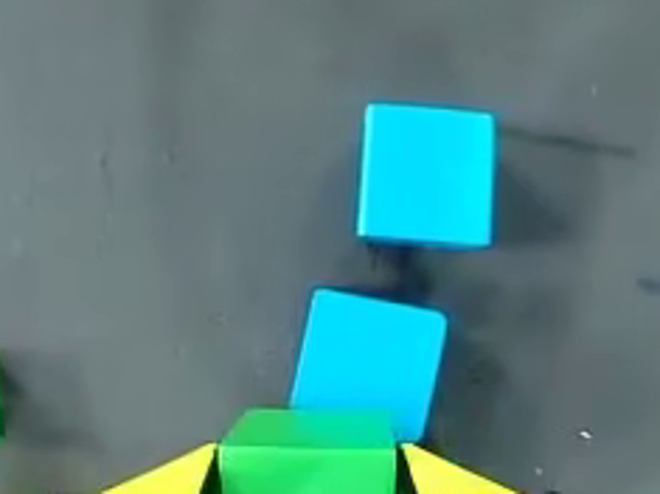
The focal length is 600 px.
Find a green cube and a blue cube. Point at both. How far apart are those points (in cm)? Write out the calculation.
Green cube: pixel (307, 475), depth: about 9.3 cm
Blue cube: pixel (428, 158), depth: about 13.0 cm
Difference across the image: about 6.2 cm
Depth difference = 13.0 - 9.3 = 3.7 cm
Total distance = sqrt(difference across the image^2 + depth difference^2) = sqrt(6.2^2 + 3.7^2) = 7.2 cm
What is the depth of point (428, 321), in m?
0.127
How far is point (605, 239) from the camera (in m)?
0.154
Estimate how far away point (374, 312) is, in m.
0.128
